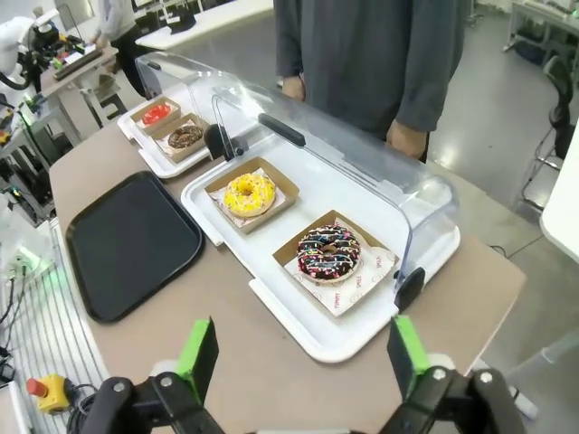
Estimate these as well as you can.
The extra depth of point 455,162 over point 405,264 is 1377 mm.
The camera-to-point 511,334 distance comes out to 1074 mm.
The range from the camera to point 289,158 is 677 mm.
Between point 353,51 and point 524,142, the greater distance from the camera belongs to point 524,142.
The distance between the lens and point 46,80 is 1879 mm.
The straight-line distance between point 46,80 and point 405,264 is 2805 mm.
